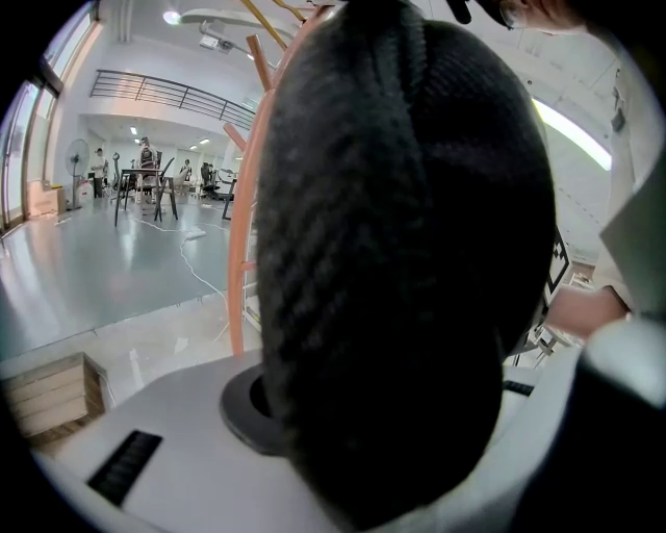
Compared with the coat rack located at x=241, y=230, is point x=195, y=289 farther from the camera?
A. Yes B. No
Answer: A. Yes
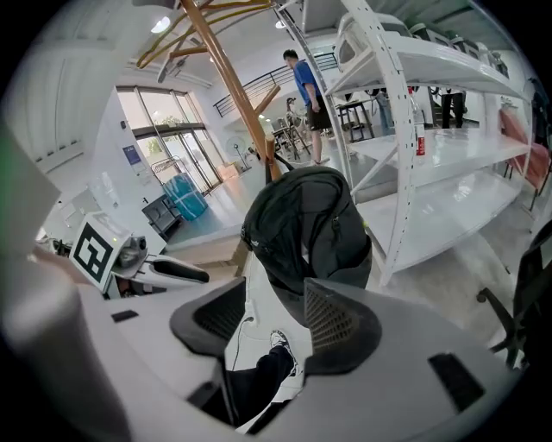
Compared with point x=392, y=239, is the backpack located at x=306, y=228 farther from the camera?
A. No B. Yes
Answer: A. No
